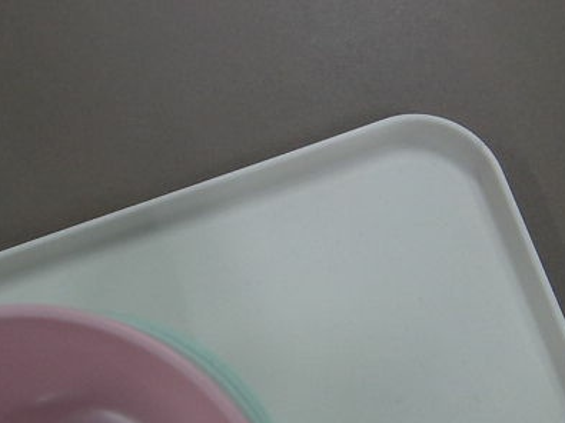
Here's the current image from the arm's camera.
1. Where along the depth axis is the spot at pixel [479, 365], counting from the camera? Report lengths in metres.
0.254 metres
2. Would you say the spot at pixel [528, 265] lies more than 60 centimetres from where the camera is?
No
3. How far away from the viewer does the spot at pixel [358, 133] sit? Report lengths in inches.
10.5 inches
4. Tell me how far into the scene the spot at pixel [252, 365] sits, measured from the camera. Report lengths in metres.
0.256 metres
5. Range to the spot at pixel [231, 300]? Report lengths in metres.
0.261 metres
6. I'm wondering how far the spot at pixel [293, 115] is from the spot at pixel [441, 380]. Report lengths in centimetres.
12.1 centimetres
